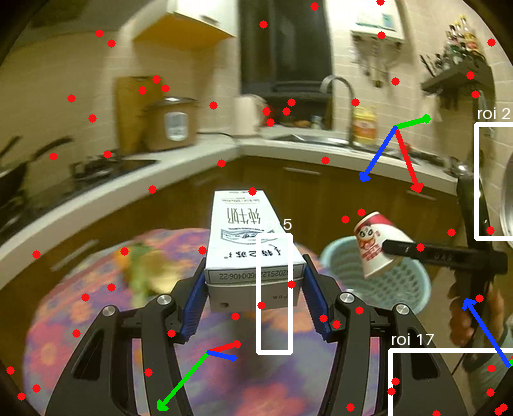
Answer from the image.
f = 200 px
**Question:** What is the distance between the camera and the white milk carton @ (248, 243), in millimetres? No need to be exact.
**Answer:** Roughly 117 mm from the viewpoint.

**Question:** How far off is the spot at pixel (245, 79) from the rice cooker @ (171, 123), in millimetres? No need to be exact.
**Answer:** They're about 931 mm apart.

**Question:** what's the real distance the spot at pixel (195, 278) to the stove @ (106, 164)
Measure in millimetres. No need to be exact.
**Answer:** roughly 717 mm

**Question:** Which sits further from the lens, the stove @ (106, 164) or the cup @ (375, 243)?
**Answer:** That would be the stove.

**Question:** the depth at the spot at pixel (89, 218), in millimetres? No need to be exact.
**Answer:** Close to 320 mm.

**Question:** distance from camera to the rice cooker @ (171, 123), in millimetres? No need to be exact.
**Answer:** I'd estimate 715 mm.

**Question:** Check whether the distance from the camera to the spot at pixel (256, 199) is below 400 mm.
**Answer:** Yep

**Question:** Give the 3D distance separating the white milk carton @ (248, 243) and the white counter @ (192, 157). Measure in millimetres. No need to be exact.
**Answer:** 571 mm

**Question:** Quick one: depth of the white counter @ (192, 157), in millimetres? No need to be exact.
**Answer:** Depth: 609 mm.

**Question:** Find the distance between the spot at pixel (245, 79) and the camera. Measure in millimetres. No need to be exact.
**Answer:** 1297 mm from the camera.

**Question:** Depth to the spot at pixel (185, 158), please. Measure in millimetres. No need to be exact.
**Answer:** It's about 599 mm away.

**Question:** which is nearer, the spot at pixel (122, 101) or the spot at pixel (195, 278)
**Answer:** The spot at pixel (195, 278) is in front.

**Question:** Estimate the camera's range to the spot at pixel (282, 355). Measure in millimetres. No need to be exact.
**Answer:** The camera is 181 mm from the spot at pixel (282, 355).

